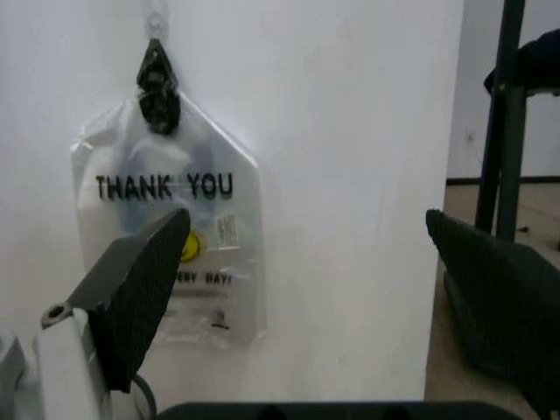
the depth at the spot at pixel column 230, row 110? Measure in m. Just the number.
0.496
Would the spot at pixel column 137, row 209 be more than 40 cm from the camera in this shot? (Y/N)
Y
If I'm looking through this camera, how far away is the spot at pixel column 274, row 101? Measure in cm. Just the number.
49.1
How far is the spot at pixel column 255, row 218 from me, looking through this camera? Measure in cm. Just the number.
52.7
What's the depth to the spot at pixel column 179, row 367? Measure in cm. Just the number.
59.6
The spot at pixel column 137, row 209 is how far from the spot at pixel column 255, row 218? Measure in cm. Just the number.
21.0
